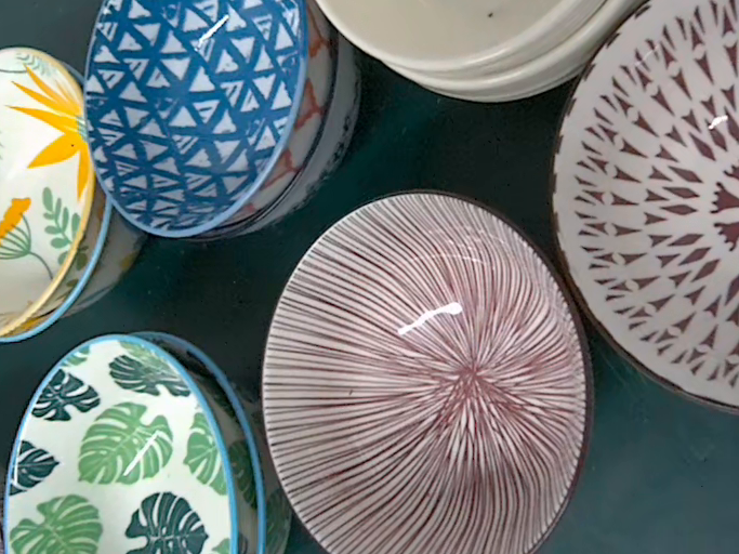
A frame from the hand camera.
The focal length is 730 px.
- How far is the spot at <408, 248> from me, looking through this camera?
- The spot at <408, 248> sits about 249 millimetres away.
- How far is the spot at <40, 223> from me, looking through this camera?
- The spot at <40, 223> sits about 370 millimetres away.
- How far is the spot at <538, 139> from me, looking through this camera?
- The spot at <538, 139> sits about 277 millimetres away.
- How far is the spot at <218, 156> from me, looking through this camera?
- The spot at <218, 156> sits about 317 millimetres away.
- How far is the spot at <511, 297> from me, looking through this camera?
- The spot at <511, 297> sits about 238 millimetres away.
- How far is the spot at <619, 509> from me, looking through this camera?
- The spot at <619, 509> sits about 251 millimetres away.
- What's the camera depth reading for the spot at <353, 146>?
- Estimated at 317 millimetres.
